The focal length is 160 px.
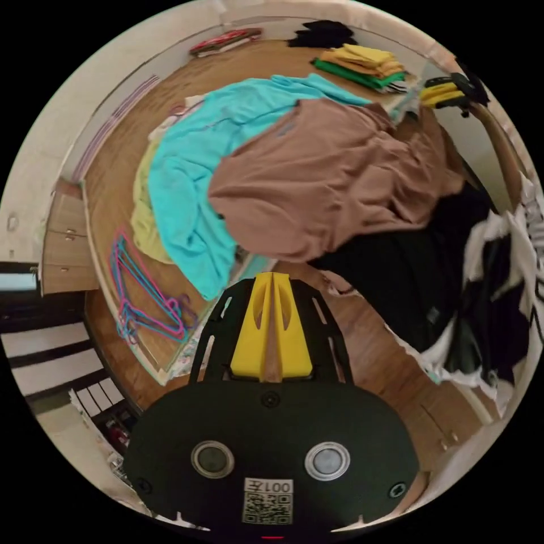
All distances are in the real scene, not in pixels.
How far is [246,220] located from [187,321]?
0.323 metres

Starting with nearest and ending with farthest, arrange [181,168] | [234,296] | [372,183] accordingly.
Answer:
[234,296], [372,183], [181,168]

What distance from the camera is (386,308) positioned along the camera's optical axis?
10.71 inches

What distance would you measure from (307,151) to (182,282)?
44.9cm

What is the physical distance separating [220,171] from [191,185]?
0.088 meters

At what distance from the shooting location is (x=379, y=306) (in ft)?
0.952

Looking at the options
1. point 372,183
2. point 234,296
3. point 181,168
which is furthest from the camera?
point 181,168

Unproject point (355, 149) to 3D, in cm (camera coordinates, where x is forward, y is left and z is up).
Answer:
(25.4, -17.3, 27.3)

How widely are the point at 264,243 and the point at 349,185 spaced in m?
0.212

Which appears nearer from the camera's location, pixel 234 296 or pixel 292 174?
pixel 234 296

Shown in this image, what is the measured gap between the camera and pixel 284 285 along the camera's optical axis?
109 mm

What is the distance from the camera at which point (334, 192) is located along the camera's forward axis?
27.5 centimetres

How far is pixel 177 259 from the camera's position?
0.342 m

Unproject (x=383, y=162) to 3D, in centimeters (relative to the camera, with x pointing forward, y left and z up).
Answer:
(25.4, -24.4, 25.6)

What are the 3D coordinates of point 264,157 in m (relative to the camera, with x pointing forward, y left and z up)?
(0.284, 0.024, 0.253)

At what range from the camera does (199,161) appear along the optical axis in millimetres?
337

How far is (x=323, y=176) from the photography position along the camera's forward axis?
0.270 meters

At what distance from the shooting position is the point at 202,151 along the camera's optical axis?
1.114 ft

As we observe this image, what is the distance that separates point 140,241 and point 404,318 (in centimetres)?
72.0

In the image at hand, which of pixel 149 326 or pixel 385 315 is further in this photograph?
pixel 149 326

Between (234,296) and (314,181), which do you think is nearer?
(234,296)

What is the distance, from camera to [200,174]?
0.332 metres

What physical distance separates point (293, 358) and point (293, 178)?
1.004 feet
